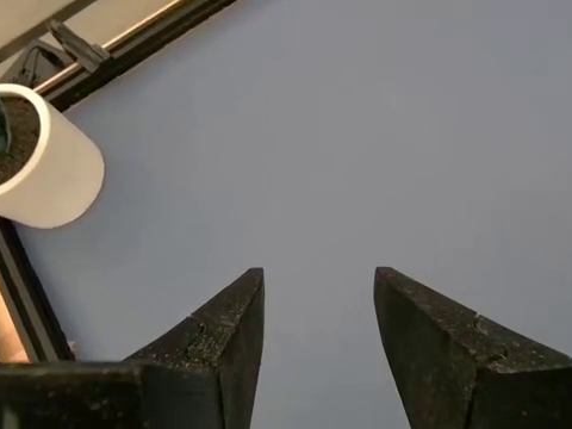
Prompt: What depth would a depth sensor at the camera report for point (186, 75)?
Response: 0.373 m.

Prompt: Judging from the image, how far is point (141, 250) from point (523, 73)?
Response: That's roughly 0.362 m.

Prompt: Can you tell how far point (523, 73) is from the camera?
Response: Maybe 0.333 m.

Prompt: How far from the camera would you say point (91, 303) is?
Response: 0.314 m from the camera.

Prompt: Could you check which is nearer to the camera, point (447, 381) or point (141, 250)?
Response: Point (447, 381) is the nearer one.

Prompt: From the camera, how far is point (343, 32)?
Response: Roughly 0.368 m from the viewpoint.

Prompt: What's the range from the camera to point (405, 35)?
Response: Close to 0.359 m.

